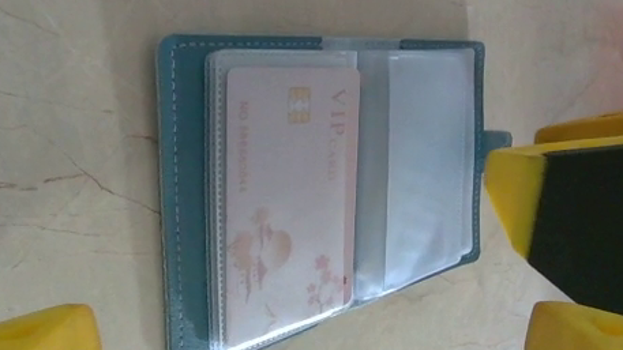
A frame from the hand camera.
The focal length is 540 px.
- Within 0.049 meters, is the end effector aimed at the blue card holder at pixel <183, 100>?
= yes
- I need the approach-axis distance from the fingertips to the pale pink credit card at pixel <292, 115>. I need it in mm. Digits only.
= 85
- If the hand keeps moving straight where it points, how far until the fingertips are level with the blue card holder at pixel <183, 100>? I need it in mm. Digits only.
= 71
